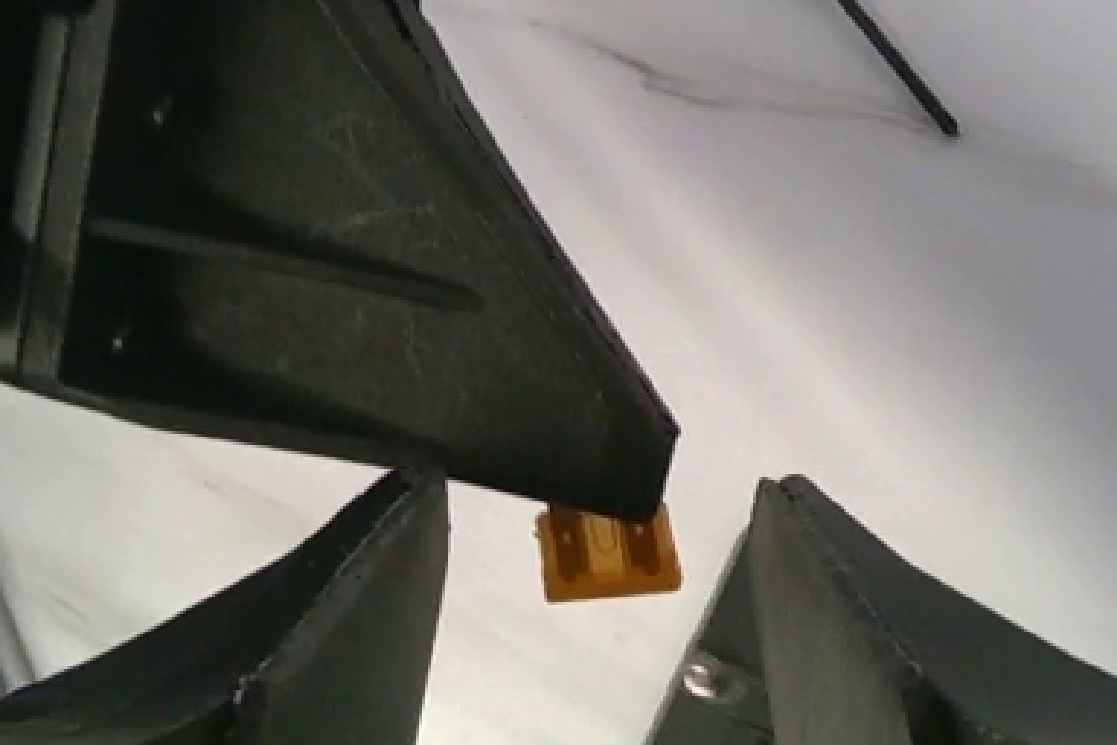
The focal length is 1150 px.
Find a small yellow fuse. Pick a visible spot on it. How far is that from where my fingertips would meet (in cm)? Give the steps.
Where the fingertips would meet: at (575, 498), depth ≈ 14.9 cm
Small yellow fuse: at (600, 557), depth ≈ 15.7 cm
Ahead = object depth − fingertip depth = 15.7 − 14.9 = 0.8 cm
Right of the fingertips ≈ 0.3 cm
Down from the fingertips ≈ 0.9 cm
Total distance = √(ahead² + right² + down²) = √(0.8² + 0.3² + 0.9²) = 1.2 cm
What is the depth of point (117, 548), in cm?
37.5
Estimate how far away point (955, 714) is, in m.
0.072
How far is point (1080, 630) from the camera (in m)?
0.283
